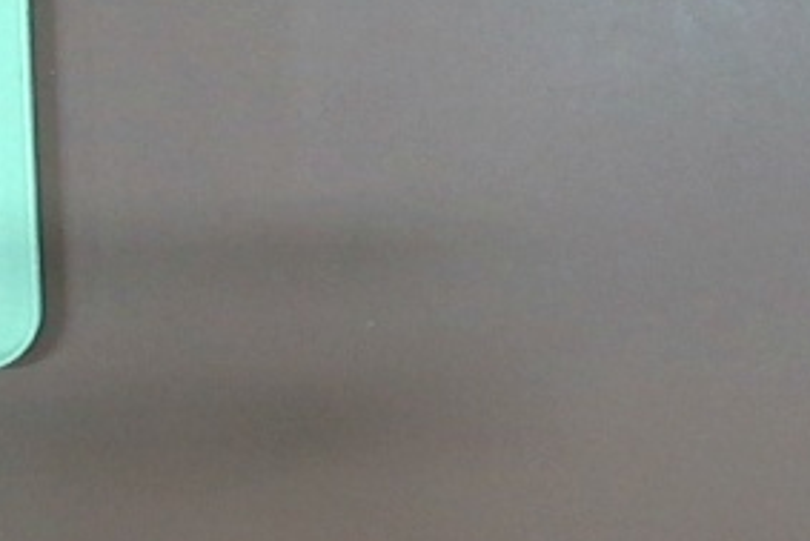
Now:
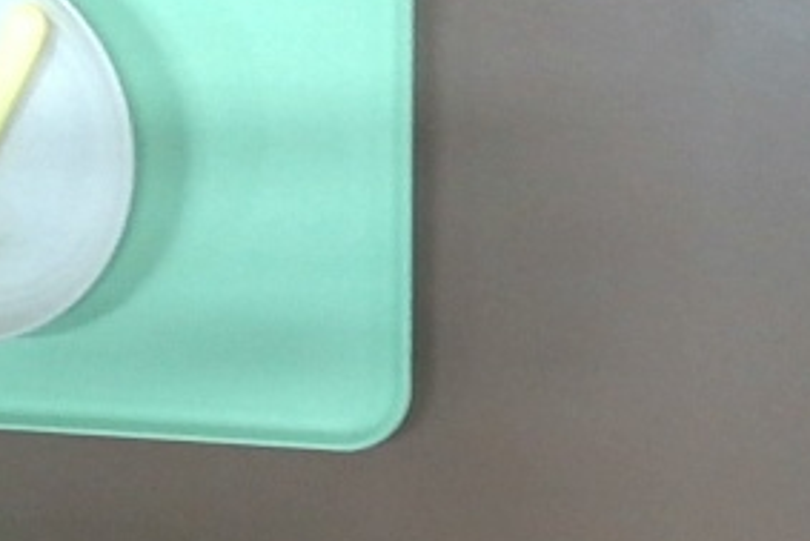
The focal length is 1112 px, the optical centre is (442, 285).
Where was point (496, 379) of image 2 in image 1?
[121, 301]
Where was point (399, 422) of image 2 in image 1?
[34, 343]
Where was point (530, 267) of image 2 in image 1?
[146, 197]
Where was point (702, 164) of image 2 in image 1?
[290, 101]
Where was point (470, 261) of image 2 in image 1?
[93, 193]
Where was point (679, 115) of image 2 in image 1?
[268, 58]
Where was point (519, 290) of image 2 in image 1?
[137, 219]
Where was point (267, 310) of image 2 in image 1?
out of view
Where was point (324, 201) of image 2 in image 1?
out of view
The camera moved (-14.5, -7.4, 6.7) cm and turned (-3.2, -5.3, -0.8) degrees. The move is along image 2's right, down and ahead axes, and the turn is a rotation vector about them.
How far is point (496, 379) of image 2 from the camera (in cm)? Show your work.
Match in image 1: (121, 301)
Lens distortion: small
Corrected for the turn = (121, 301) rotated by (3.2, 5.3, 0.8) degrees = (230, 235)
Parallax in x = 230 - 496 = -266 px
Pixels from centre = 230 - 442 = -212 px
Depth = (focal length * move right - pixels from centre * move ahead) / parallax = (1112 * (-14.5) - (-212) * 6.7) / (-266) = (-16124 - (-1420.4)) / (-266) = -14703.6 / (-266) = 55.3 cm
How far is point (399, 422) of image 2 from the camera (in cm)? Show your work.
Match in image 1: (34, 343)
Lens distortion: small
Corrected for the turn = (34, 343) rotated by (3.2, 5.3, 0.8) degrees = (147, 275)
Parallax in x = 147 - 399 = -252 px
Pixels from centre = 147 - 442 = -295 px
Depth = (focal length * move right - pixels from centre * move ahead) / parallax = (1112 * (-14.5) - (-295) * 6.7) / (-252) = (-16124 - (-1976.5)) / (-252) = -14147.5 / (-252) = 56.1 cm
